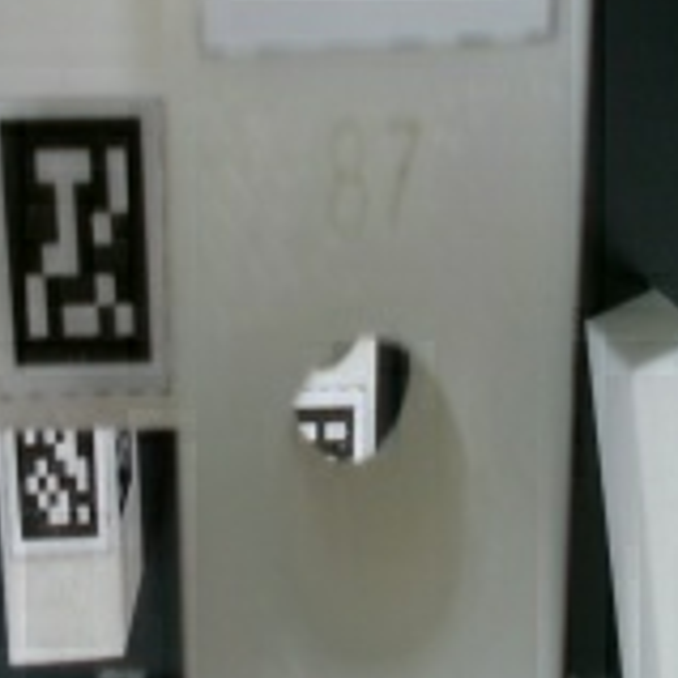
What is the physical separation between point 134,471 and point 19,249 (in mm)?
107

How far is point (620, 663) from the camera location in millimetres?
218

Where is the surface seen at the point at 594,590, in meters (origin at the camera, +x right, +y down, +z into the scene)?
(0.079, 0.044, 0.213)

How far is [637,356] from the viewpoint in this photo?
17.6cm

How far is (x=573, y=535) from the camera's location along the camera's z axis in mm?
210

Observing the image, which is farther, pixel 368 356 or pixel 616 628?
pixel 616 628

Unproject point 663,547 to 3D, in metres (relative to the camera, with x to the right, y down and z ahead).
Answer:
(0.084, 0.031, 0.180)

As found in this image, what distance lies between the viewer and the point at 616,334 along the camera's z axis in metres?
0.189

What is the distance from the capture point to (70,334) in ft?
0.321

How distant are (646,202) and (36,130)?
166mm

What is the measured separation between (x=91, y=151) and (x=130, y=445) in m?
0.109

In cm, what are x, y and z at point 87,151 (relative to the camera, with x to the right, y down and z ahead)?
(-3.6, -1.5, 9.5)

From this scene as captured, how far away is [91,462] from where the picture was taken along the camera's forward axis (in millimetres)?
173

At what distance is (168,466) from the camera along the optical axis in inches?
8.13

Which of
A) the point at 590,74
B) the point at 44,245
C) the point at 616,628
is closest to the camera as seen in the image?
the point at 44,245

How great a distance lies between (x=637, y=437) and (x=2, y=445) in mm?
162

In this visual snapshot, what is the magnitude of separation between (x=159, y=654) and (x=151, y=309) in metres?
0.134

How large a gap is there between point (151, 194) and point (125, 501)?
0.337 feet

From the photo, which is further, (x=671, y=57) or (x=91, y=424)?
(x=671, y=57)

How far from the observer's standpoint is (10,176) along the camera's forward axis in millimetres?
95

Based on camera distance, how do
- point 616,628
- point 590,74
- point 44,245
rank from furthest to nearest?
point 616,628
point 590,74
point 44,245

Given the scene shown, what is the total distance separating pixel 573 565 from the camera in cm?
21.1

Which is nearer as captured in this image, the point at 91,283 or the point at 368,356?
the point at 91,283
